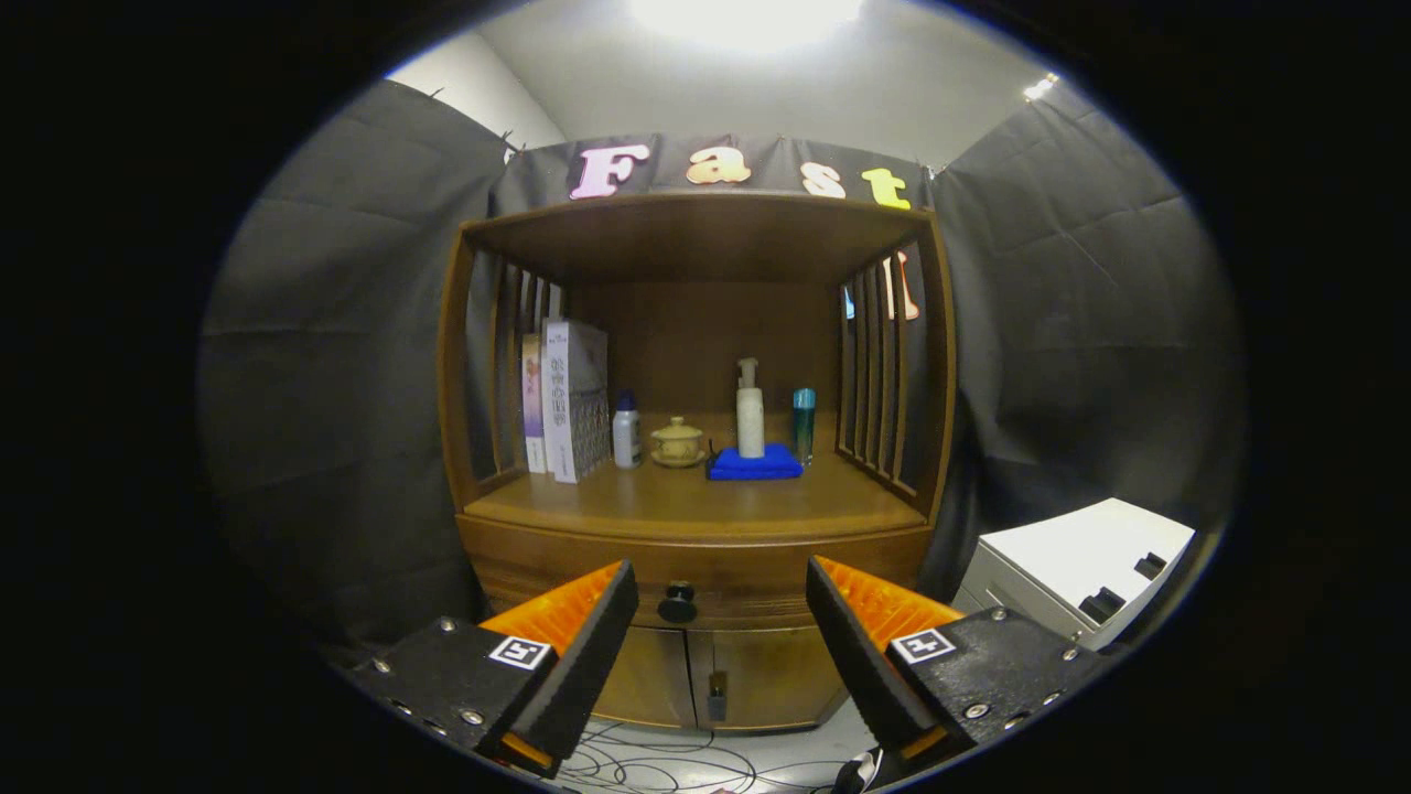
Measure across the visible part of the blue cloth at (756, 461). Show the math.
Real size ≈ 11.9 cm
Endpoints: (714, 463), (796, 460)
Size in pixels = sqrt((796 - 714)^2 + (463 - 460)^2) = 82 px
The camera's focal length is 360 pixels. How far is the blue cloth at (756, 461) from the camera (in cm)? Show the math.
Distance = focal length * real size / size in pixels = 360 * 11.9 / 82 = 52.2 cm
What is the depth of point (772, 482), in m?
0.48
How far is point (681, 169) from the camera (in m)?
1.04
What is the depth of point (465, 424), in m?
0.35
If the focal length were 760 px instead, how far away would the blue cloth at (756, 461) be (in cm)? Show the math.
Distance = focal length * real size / size in pixels = 760 * 11.9 / 82 = 110.3 cm
